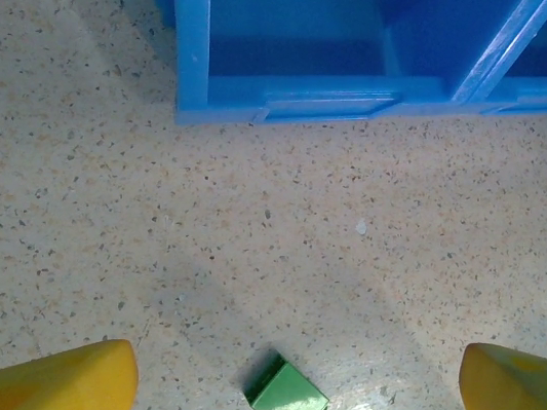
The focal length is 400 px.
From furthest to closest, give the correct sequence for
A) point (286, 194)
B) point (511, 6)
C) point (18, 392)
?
point (286, 194)
point (511, 6)
point (18, 392)

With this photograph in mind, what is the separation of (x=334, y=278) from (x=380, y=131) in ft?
0.334

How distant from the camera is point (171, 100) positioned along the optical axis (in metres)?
0.226

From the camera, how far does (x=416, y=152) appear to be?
0.270 meters

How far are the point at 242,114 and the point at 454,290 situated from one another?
196mm

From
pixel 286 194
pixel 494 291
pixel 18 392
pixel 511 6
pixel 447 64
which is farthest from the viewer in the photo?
pixel 494 291

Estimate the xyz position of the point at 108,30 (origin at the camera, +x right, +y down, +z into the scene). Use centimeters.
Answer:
(-8.8, -9.3, 21.8)

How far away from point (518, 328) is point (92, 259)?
0.301 meters

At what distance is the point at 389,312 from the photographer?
0.261 meters

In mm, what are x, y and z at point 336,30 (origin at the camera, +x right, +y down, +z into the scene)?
(40, -110, 252)

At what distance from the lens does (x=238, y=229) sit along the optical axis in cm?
23.5

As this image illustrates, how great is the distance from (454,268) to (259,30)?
20.5 cm

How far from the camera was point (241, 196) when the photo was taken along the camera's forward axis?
9.28 inches

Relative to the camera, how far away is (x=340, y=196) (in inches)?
9.98

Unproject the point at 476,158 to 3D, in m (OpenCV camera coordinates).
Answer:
(0.148, -0.034, 0.285)

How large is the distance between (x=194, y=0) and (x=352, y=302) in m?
0.193

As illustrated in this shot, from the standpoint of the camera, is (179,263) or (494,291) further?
(494,291)

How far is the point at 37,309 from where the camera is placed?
204 millimetres

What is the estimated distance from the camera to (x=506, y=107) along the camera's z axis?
0.239 meters

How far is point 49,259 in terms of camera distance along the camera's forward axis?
207mm

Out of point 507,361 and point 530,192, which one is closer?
point 507,361

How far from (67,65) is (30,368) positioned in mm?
180

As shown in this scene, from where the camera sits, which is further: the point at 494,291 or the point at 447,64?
the point at 494,291
